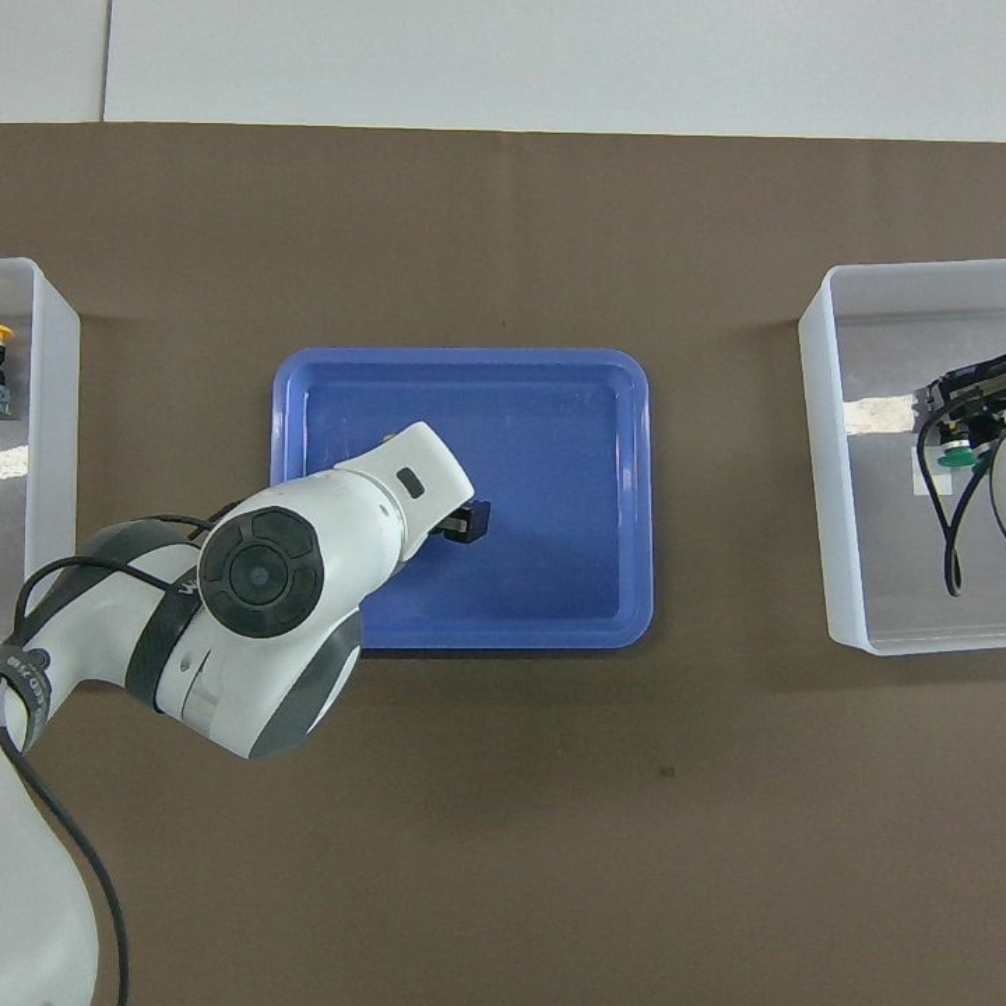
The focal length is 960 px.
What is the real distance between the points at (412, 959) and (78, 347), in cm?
62.3
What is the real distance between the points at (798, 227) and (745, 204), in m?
0.06
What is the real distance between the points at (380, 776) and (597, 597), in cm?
25.0
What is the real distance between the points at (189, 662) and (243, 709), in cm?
4.3
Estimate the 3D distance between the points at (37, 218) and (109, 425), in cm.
22.1
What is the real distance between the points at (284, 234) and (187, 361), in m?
0.15
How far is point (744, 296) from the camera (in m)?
0.91
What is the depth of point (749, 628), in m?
0.86
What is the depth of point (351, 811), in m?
0.85
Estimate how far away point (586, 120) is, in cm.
93.5
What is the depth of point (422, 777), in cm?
85.0
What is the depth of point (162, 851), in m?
0.83
